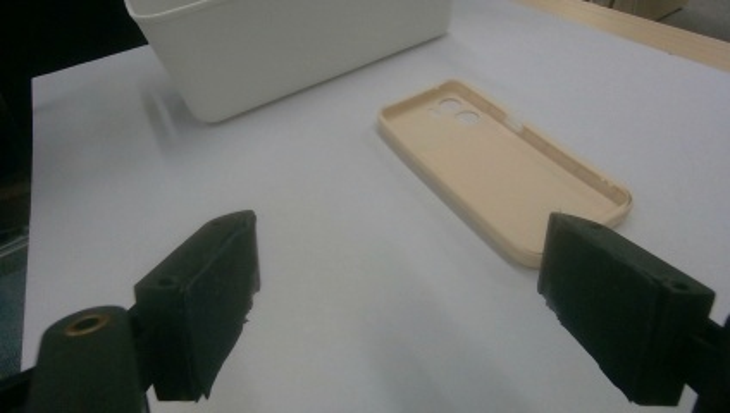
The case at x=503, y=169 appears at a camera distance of 246 millimeters.
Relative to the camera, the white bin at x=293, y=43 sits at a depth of 301 millimeters.
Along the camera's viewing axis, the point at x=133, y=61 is 421 millimeters out.
